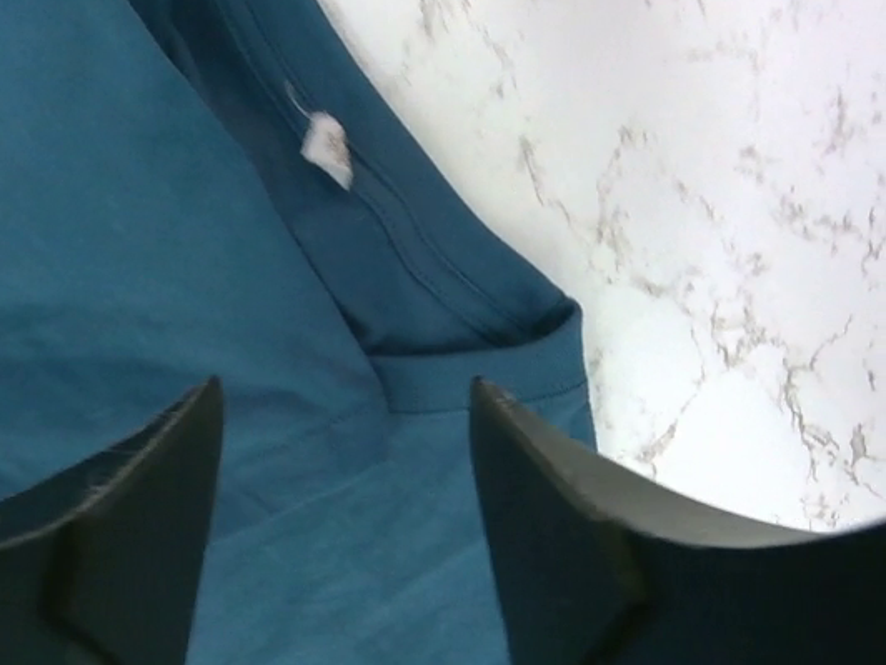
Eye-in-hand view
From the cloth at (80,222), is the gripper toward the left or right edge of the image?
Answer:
Right.
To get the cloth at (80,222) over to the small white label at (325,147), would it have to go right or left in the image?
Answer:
Right.
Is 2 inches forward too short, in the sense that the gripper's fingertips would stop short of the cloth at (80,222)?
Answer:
Yes.
